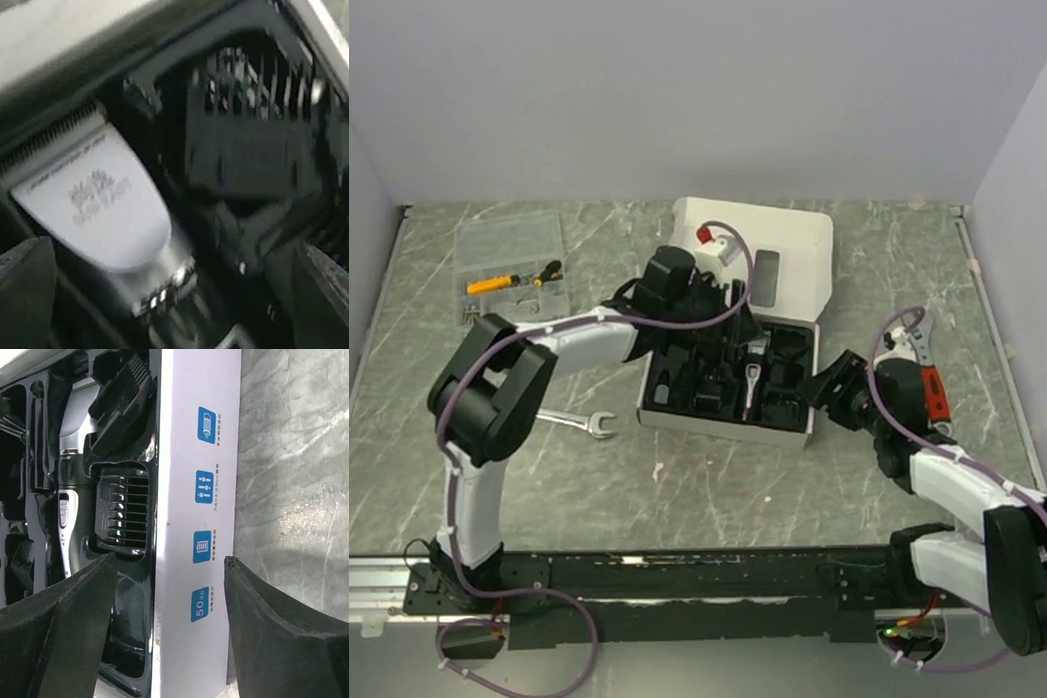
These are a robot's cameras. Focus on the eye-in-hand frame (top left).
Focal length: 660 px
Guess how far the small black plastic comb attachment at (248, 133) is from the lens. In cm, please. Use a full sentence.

From the viewpoint of this photo, the small black plastic comb attachment at (248, 133) is 21.3 centimeters away.

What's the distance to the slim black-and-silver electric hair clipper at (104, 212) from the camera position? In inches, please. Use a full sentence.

The distance between the lens and the slim black-and-silver electric hair clipper at (104, 212) is 7.6 inches.

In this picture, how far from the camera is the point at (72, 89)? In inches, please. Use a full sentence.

Seen from the camera, the point at (72, 89) lies at a depth of 7.3 inches.

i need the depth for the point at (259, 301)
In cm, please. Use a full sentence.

From the viewpoint of this photo, the point at (259, 301) is 21.0 centimeters away.

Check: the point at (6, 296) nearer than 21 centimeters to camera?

yes

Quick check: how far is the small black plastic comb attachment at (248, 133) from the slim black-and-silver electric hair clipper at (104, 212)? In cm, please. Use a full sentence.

The direct distance between the small black plastic comb attachment at (248, 133) and the slim black-and-silver electric hair clipper at (104, 212) works out to 5.5 centimeters.

